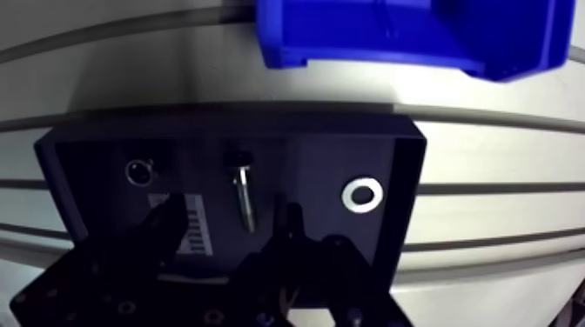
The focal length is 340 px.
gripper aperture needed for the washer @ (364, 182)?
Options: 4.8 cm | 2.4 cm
2.4 cm
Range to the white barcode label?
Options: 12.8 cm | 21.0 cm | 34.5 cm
21.0 cm
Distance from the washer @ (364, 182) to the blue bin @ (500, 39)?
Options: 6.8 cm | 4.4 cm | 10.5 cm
10.5 cm
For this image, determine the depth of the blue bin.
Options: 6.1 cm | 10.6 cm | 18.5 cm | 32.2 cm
10.6 cm
